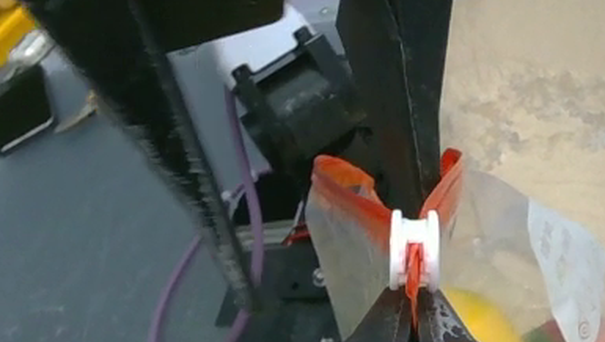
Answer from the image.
Find out if the surface at (546, 156) is farther than 1000 millimeters from the camera
No.

Could you check if the thin orange-red zipper strip seen at (414, 280) is closer to the camera than 260 millimeters?
Yes.

Depth ordering question: the surface at (84, 120) in front of the surface at (255, 129) relative to the camera?
No.

Which has the lower depth value, the surface at (102, 221) or the surface at (583, 126)?
surface at (583, 126)

How far is the surface at (429, 0) from where the picture was taken? Report lengths in mm. Roughly is fine. Number only.
150

